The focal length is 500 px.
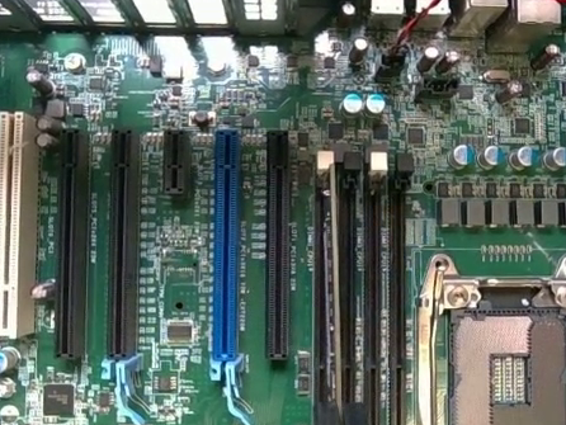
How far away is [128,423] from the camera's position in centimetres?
19.8

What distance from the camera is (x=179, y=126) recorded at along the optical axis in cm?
20.9

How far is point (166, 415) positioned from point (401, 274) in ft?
0.36

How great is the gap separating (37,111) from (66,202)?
4.1cm

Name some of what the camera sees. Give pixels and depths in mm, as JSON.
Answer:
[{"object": "ram", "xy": [335, 289], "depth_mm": 200}, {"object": "open CPU socket", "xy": [514, 359], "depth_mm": 199}]

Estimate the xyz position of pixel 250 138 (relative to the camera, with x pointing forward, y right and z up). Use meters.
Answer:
(0.209, -0.013, 0.030)

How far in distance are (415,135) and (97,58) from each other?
0.14 meters

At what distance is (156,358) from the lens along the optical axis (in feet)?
0.66

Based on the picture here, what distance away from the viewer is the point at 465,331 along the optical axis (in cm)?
20.0

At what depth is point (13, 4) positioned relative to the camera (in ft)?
0.62

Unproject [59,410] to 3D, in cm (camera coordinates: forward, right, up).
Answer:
(19.8, -8.9, -7.9)

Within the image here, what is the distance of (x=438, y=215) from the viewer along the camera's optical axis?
20.5cm

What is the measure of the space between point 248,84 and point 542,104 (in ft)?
0.41

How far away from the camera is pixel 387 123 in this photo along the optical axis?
0.688ft

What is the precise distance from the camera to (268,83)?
0.693 ft
